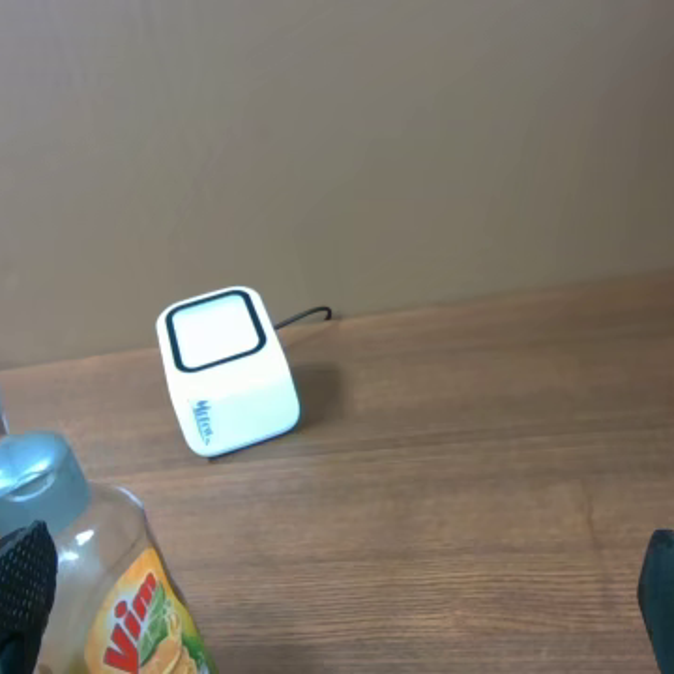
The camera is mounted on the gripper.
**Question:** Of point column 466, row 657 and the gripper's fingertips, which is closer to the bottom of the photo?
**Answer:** point column 466, row 657

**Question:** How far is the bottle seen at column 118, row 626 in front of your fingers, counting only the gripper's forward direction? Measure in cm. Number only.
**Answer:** 7.4

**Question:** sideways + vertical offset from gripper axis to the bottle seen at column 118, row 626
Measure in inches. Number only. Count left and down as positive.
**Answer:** 3.1, 4.1

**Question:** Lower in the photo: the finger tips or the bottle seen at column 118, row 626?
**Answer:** the bottle seen at column 118, row 626

